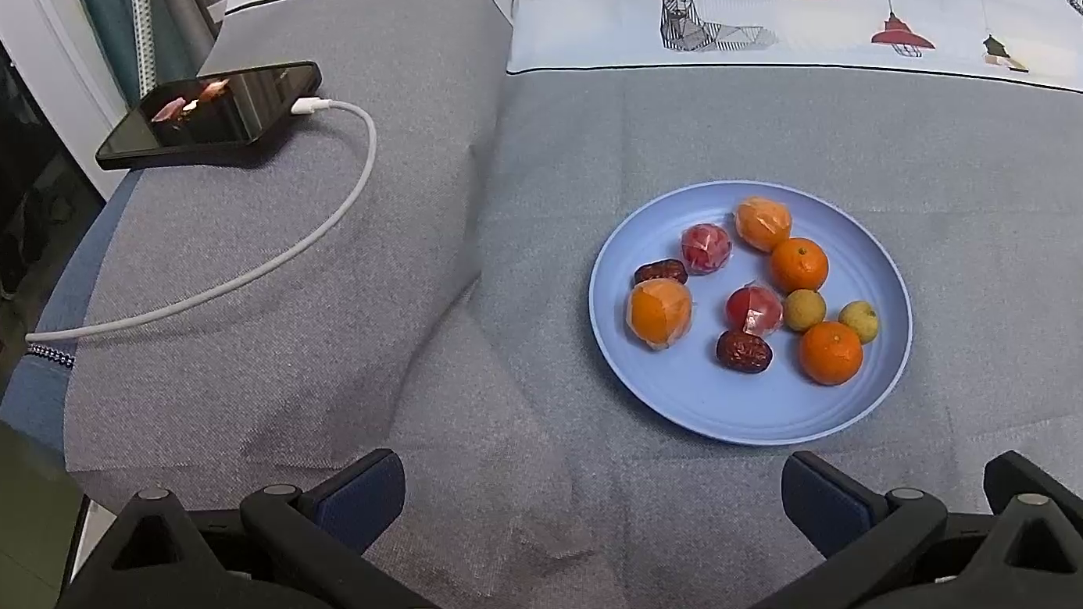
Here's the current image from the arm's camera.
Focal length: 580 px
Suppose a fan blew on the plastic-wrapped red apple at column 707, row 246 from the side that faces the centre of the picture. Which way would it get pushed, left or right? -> Right
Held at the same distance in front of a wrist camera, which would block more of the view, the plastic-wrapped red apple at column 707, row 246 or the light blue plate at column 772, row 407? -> The light blue plate
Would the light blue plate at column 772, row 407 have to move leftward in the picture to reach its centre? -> Yes
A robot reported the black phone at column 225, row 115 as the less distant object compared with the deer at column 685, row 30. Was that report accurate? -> Yes
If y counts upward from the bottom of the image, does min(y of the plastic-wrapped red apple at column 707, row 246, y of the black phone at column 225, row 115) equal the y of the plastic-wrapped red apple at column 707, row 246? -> Yes
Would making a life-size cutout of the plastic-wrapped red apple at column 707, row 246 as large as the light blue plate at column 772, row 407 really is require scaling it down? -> No
